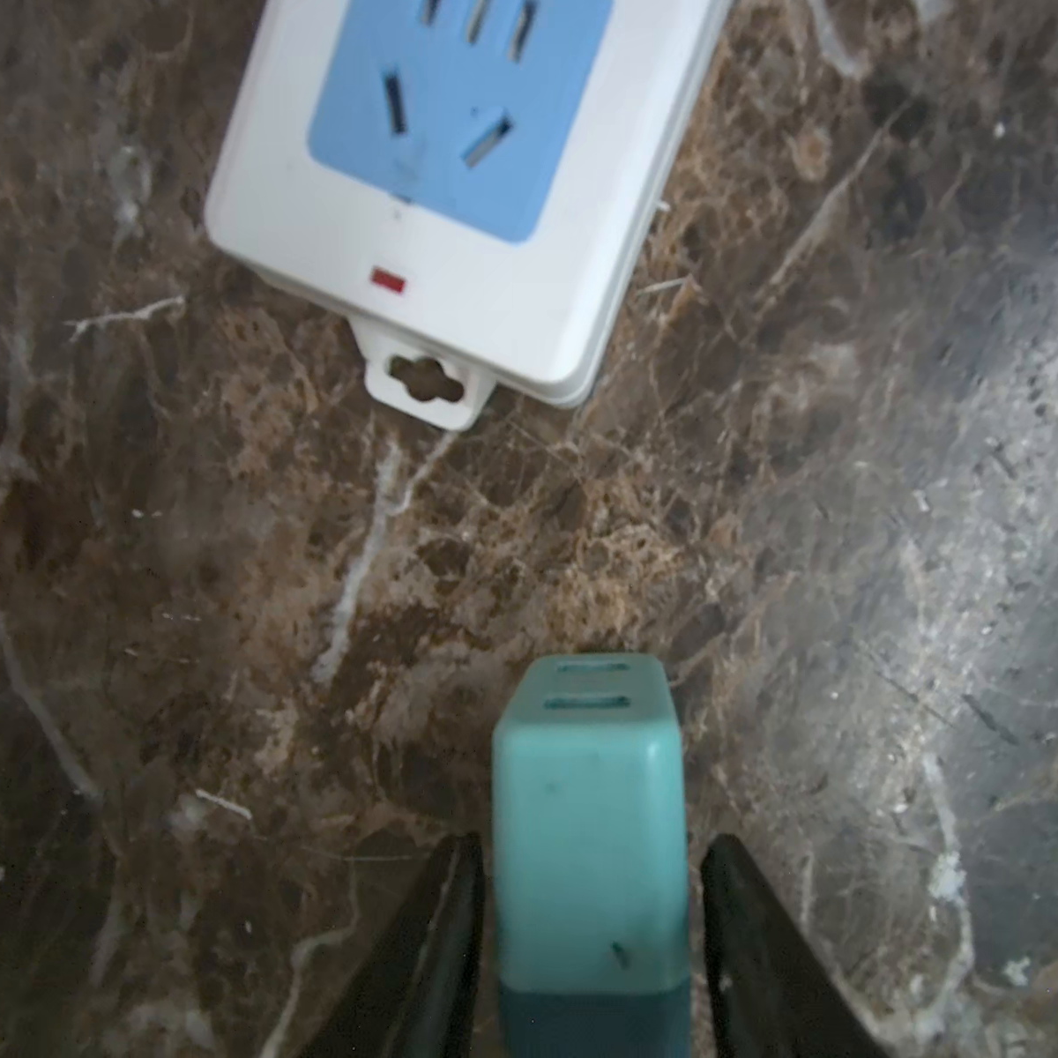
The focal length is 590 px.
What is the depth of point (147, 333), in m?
0.117
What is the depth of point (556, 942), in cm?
7.7
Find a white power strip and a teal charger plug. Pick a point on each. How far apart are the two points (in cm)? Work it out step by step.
White power strip: at (452, 141), depth ≈ 8.1 cm
Teal charger plug: at (588, 755), depth ≈ 7.7 cm
Offset in the image plane ≈ 7.9 cm
Depth offset = 8.1 − 7.7 = 0.4 cm
Distance = √(offset in the image plane² + depth offset²) = √(7.9² + 0.4²) = 7.9 cm
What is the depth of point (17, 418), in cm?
12.0
